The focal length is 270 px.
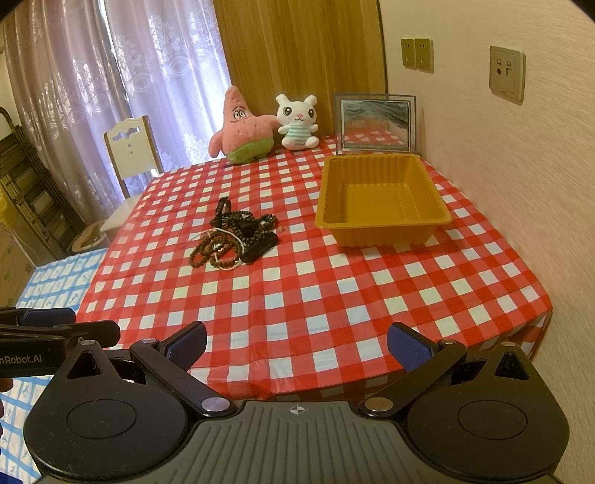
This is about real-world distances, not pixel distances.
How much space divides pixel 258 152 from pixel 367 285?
0.587 meters

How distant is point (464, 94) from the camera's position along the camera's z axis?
42.3 cm

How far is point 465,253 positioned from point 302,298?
285 mm

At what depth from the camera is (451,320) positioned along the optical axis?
32.8 centimetres

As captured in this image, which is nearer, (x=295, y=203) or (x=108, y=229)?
(x=295, y=203)

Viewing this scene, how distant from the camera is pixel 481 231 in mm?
440

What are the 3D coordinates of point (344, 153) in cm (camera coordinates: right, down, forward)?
(13.2, -28.7, 73.0)

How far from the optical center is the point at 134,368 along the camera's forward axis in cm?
7.6

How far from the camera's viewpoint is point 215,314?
40.8 cm

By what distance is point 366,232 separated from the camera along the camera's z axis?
42.9 cm

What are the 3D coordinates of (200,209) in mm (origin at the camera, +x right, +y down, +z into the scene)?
(-238, -118, 662)

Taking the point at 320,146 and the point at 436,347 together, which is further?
the point at 320,146

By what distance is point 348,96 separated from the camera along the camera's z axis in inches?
25.60

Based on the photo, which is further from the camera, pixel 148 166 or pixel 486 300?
pixel 148 166

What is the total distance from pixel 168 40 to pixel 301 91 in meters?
1.182

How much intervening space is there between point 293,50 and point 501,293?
84.9cm

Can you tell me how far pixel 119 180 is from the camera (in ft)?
5.361

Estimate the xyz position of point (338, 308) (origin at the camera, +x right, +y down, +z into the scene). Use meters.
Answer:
(0.058, 0.071, 0.381)

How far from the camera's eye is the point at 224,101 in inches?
29.83

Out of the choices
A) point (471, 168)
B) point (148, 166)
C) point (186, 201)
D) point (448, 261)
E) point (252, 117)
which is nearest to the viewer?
point (448, 261)

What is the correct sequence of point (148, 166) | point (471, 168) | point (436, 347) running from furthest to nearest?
point (148, 166)
point (471, 168)
point (436, 347)

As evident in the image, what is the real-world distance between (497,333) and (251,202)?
0.563 meters

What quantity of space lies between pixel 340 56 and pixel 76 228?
7.939ft
